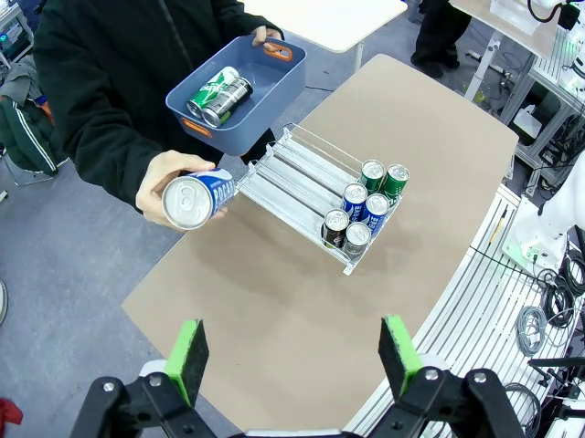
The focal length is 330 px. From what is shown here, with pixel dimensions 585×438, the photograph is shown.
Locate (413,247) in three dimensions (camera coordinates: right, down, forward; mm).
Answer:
(299, 67, 782)

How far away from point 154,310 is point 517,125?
219.9 cm

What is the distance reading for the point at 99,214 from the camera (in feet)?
6.076

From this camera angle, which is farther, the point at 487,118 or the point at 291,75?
the point at 487,118

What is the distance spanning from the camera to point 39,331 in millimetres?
1526

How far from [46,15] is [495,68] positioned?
10.091 feet

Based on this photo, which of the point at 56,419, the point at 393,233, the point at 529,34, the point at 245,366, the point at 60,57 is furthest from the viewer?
the point at 56,419

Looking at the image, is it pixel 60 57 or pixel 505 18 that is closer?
pixel 60 57

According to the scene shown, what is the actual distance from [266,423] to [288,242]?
43.4cm

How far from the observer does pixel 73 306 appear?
160.6 cm

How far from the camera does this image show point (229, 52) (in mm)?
687

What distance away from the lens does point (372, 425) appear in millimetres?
721

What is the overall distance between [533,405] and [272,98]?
1108 millimetres

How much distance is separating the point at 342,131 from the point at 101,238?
5.328 feet

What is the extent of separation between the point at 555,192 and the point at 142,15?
2.480 metres

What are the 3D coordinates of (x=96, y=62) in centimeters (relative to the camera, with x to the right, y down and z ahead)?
(-41.6, -33.4, 54.6)

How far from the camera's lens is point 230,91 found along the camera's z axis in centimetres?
64.6

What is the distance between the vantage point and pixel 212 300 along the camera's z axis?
746 mm

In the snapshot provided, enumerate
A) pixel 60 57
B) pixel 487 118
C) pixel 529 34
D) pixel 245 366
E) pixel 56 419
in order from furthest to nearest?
pixel 56 419
pixel 529 34
pixel 487 118
pixel 245 366
pixel 60 57

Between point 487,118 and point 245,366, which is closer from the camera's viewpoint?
point 245,366

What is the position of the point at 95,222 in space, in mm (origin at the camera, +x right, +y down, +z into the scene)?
(-1264, 8, 1831)

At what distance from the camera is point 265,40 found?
0.676 m

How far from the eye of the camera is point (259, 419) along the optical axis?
24.80 inches
